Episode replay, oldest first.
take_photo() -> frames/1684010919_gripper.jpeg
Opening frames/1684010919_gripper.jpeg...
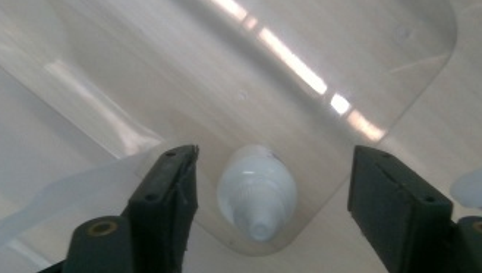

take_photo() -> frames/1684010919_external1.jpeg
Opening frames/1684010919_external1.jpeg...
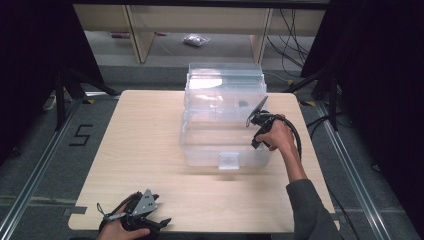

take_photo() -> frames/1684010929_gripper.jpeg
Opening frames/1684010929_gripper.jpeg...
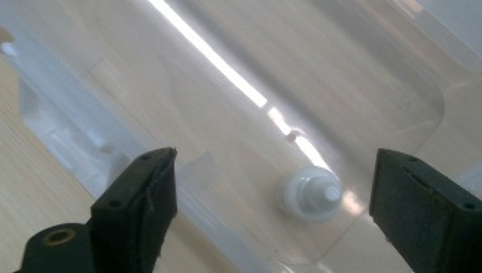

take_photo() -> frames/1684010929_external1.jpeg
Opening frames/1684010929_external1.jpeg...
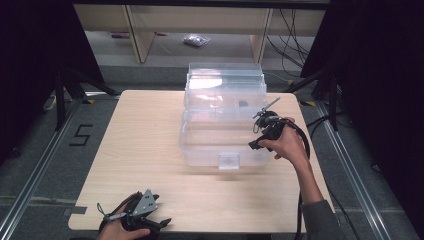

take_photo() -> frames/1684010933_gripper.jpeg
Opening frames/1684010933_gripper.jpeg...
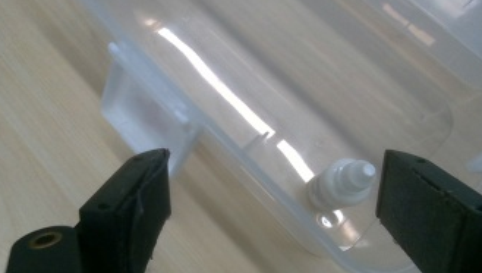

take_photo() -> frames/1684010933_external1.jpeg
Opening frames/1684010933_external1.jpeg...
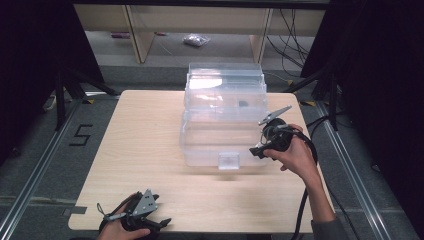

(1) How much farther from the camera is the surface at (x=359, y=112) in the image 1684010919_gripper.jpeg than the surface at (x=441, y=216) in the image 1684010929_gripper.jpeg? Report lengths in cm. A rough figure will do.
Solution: 10 cm
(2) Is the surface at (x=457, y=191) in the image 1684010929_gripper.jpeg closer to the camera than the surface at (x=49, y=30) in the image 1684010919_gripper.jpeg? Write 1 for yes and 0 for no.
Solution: 1
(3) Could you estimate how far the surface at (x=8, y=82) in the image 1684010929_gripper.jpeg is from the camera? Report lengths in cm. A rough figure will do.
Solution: 23 cm
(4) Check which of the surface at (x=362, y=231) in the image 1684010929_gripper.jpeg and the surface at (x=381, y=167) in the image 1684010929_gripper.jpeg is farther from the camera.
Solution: the surface at (x=362, y=231) in the image 1684010929_gripper.jpeg
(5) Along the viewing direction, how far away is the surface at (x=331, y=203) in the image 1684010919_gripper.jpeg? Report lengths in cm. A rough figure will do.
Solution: 18 cm
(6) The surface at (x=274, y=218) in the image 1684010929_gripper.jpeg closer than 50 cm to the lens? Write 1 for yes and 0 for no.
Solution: 1
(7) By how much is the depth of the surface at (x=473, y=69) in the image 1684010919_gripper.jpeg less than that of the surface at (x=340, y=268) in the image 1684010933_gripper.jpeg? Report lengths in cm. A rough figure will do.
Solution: 6 cm
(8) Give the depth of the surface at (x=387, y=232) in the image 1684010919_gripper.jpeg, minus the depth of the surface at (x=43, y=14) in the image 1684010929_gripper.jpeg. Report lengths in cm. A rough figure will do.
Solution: -16 cm
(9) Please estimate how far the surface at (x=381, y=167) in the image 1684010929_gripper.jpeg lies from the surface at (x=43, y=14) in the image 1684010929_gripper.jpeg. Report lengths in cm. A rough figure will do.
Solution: 26 cm
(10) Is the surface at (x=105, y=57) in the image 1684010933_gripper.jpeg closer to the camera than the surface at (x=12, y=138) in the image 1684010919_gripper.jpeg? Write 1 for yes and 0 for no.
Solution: 0
